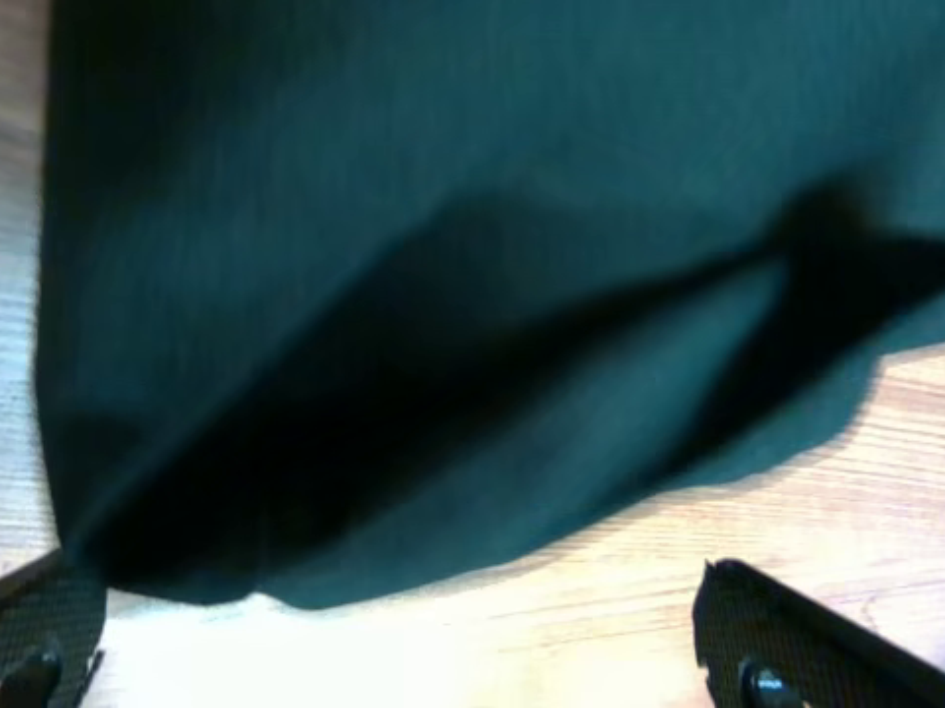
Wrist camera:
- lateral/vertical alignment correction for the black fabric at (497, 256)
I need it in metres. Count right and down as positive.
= (+0.020, -0.032)
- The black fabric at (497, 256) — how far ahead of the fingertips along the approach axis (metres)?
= 0.057
